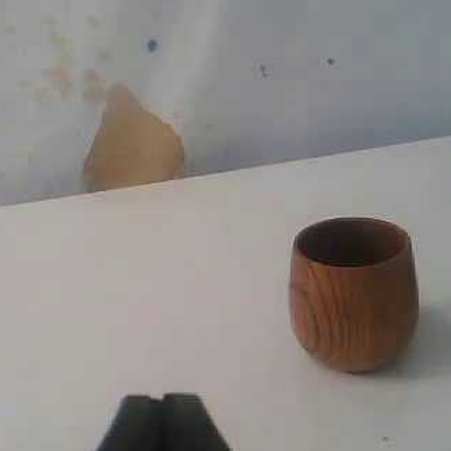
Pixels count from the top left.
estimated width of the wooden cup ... 7 cm.
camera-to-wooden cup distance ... 38 cm.
